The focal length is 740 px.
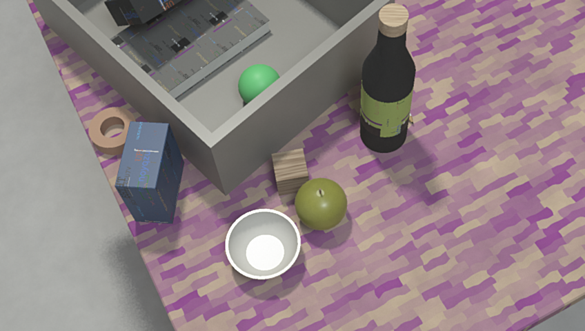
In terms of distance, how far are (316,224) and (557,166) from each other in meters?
0.312

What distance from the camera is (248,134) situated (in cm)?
86.4

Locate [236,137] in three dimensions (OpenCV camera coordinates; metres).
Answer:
(-0.064, -0.032, 0.848)

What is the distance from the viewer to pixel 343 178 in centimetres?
92.7

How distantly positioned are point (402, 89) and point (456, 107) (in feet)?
0.563

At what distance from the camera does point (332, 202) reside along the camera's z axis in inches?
33.59

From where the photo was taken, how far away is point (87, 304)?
160.4 centimetres

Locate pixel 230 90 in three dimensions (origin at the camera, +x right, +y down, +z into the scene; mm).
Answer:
(-83, -100, 998)

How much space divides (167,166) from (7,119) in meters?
1.134

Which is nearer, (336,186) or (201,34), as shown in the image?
(336,186)

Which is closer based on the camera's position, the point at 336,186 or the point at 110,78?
the point at 336,186

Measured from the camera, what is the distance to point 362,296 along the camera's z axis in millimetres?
853

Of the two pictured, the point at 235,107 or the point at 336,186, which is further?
the point at 235,107

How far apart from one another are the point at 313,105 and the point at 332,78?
41 millimetres

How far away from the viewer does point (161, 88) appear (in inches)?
33.98

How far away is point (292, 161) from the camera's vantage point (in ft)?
2.948

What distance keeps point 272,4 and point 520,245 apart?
0.481m

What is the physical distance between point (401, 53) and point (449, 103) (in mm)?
205

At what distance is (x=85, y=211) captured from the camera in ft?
5.619

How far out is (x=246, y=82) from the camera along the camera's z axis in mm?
941

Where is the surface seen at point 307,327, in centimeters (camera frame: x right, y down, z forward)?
(1.7, 18.3, 84.0)
